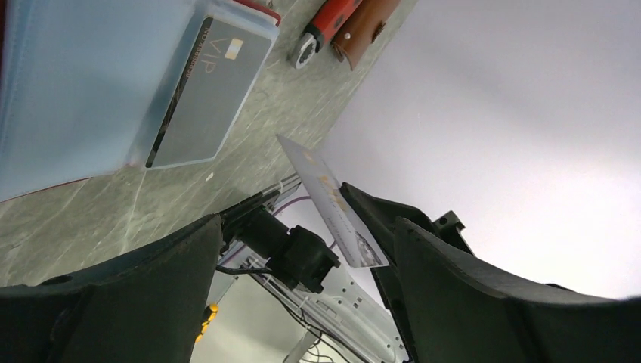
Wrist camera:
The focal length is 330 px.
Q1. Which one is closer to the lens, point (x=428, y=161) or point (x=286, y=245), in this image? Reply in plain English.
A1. It looks like point (x=286, y=245) is nearer.

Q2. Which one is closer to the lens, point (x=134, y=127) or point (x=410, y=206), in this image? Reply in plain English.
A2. It looks like point (x=134, y=127) is nearer.

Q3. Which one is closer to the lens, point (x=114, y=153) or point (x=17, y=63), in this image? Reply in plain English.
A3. It looks like point (x=17, y=63) is nearer.

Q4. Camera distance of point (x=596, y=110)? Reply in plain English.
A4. It's about 0.614 meters away.

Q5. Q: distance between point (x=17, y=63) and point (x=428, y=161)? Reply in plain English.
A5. The distance is about 0.696 meters.

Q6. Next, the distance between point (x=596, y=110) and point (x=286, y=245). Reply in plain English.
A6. Somewhere around 0.633 meters.

